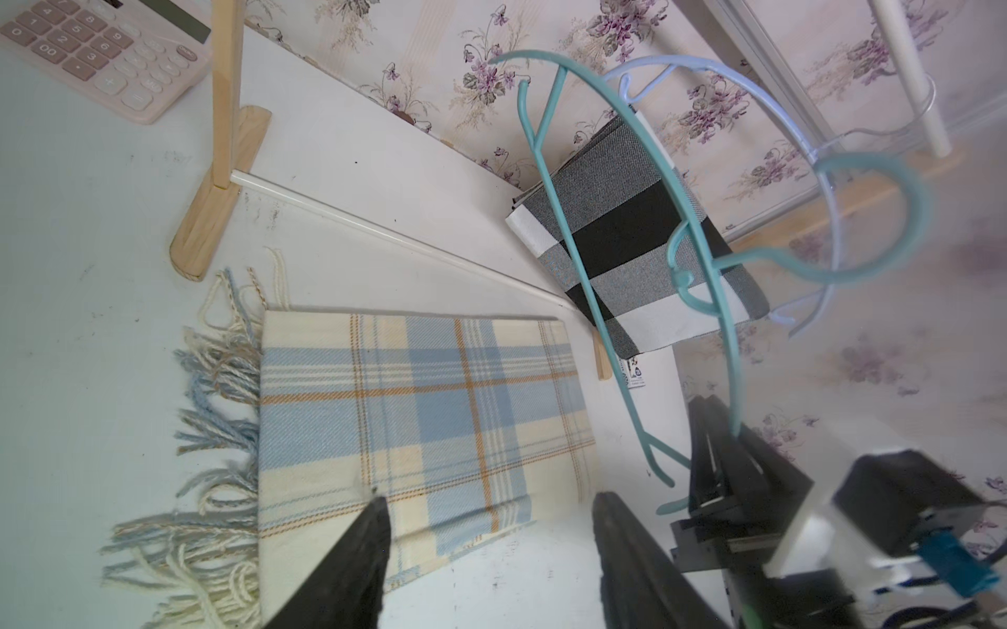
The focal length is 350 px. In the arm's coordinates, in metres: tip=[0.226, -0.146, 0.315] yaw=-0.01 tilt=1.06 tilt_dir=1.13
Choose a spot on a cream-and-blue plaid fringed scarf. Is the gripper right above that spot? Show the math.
Cream-and-blue plaid fringed scarf: at (428, 411)
Spot straight below the gripper: (295, 497)
Gap right in the picture: about 0.117 m
Gap up in the picture: about 0.081 m
Picture right, in the arm's axes = (cos(yaw), sin(yaw)) = (cos(-0.01), sin(-0.01)) = (1.000, -0.010)
Picture up, in the arm's axes = (-sin(yaw), cos(yaw)) = (0.010, 1.000)
Move = gap right * picture right + gap up * picture up = 0.117 * (1.000, -0.010) + 0.081 * (0.010, 1.000) = (0.118, 0.080) m
New position = tip + move = (0.226, -0.146) + (0.118, 0.080) = (0.344, -0.066) m
Length of the move = sqrt(0.118^2 + 0.080^2) = 0.143 m
Lined up (within 0.02 m)? 0.143 >= 0.02, so no
